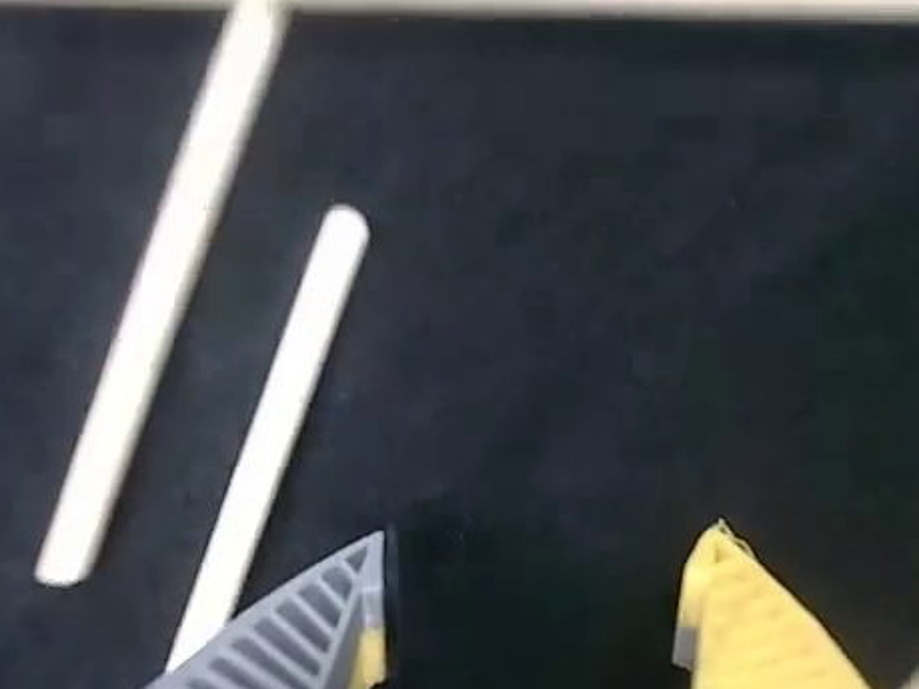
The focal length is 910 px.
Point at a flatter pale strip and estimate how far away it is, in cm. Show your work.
Location: (243, 63)
Edges: (56, 585), (263, 3)
Apparent span = sqrt((263 - 56)^2 + (585 - 3)^2) = 618 px
Real span: about 8.4 cm
Depth = focal length * real span / apparent span = 910 * 8.4 / 618 = 12.4 cm
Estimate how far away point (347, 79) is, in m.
0.125
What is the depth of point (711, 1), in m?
0.126
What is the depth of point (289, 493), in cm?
12.8
